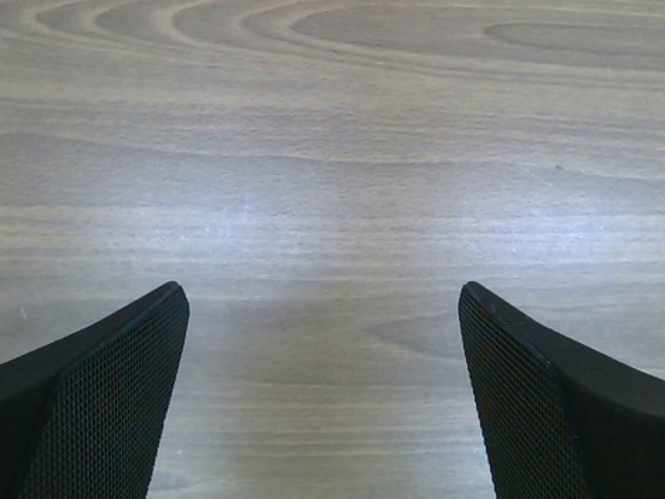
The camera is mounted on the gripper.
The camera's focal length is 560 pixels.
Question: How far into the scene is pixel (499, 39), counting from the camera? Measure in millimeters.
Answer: 269 mm.

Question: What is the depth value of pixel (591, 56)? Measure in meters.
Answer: 0.27 m.

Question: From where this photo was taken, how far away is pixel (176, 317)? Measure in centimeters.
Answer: 15 cm.

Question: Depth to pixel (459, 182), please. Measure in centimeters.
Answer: 26 cm.

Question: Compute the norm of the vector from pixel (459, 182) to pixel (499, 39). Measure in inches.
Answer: 3 in.

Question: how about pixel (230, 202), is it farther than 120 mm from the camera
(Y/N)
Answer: Y.

